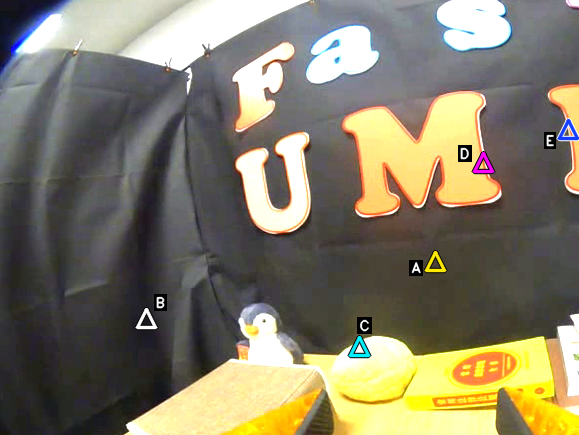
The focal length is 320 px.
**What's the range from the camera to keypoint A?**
approximately 28.1 in

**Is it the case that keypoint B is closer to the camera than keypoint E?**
nope

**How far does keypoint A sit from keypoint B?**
approximately 38.5 in

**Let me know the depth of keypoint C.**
approximately 21.5 in

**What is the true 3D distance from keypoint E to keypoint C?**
approximately 28.1 in

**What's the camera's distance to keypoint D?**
approximately 24.7 in

